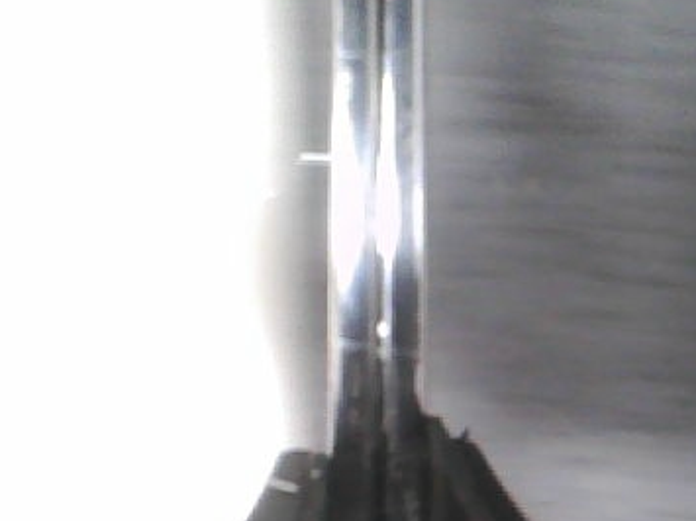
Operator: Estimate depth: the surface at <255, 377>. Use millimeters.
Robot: 168 mm
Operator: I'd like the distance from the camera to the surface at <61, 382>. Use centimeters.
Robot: 17.3 cm
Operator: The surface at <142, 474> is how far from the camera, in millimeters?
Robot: 176 mm
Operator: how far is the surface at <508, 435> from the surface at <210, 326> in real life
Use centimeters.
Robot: 5.5 cm
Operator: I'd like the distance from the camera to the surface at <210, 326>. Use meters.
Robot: 0.167 m
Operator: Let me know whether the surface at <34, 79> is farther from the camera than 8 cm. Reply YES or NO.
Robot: YES
